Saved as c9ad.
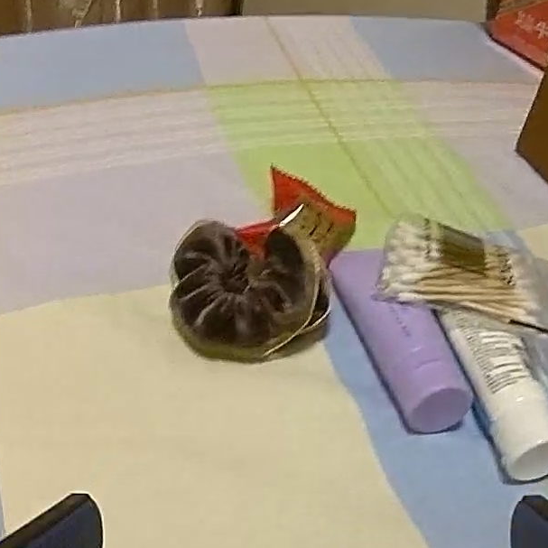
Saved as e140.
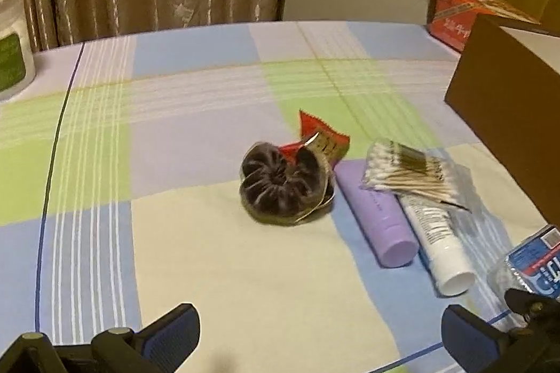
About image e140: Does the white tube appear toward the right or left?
Right
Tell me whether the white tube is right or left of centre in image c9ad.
Right
